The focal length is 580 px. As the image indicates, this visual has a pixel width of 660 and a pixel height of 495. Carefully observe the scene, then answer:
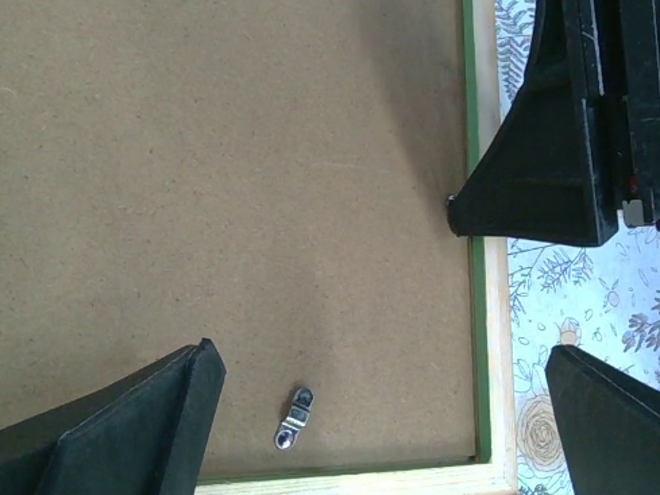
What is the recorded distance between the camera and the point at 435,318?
9.91 inches

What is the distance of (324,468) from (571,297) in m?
0.176

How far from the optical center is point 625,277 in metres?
0.334

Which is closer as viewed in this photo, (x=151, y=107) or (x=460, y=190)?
(x=151, y=107)

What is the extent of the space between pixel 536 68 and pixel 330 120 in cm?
8.7

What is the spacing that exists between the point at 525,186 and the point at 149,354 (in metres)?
0.154

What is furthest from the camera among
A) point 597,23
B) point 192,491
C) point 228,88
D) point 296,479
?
point 228,88

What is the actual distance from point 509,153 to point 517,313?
3.81 inches

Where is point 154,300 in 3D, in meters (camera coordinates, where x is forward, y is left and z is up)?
(0.203, 0.059, -0.018)

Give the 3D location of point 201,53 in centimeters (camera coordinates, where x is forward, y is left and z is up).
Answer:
(22.9, 4.8, 7.3)

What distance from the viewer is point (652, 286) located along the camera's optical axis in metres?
0.345

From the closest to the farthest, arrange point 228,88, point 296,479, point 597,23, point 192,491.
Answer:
point 192,491 → point 597,23 → point 296,479 → point 228,88

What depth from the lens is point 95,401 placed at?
0.341ft

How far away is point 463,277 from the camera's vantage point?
0.864 ft

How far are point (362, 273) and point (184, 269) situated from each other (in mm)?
72

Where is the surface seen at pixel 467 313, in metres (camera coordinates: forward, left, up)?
(0.259, -0.063, -0.030)

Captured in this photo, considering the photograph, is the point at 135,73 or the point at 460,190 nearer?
the point at 135,73

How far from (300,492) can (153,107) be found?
14.7 centimetres

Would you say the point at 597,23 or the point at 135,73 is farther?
the point at 135,73

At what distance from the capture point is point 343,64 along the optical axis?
260 mm

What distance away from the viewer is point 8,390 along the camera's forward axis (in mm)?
180

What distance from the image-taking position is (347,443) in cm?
21.8

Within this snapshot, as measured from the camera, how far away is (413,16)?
0.936ft
